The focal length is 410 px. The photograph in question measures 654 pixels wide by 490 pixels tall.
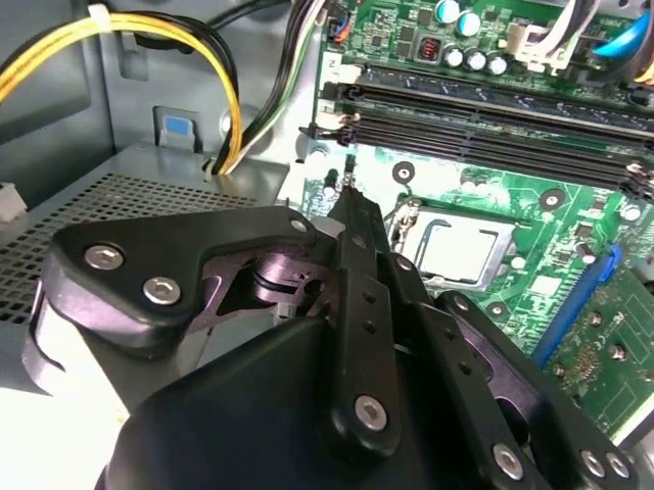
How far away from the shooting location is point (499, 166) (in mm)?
191

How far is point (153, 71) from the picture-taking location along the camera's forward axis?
0.657 ft

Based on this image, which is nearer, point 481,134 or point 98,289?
point 98,289

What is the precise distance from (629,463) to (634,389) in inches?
4.48

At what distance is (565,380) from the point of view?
8.75 inches

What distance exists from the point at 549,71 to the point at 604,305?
120mm

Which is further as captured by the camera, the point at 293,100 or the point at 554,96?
the point at 293,100

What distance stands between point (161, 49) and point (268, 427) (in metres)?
0.192

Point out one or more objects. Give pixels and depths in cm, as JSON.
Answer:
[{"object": "cpu", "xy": [463, 248], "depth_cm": 21.7}]

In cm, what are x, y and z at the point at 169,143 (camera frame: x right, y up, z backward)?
(-8.5, 5.3, -21.9)

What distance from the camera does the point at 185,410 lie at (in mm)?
58

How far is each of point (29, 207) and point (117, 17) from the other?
9.9 cm

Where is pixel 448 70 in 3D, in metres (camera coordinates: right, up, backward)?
(0.053, 0.074, -0.174)

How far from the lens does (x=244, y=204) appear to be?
18.1cm

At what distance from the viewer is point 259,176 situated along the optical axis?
207 millimetres

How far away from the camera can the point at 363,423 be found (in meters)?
0.062

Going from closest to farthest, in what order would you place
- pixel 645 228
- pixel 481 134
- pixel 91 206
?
pixel 91 206, pixel 481 134, pixel 645 228

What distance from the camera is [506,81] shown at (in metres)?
0.174
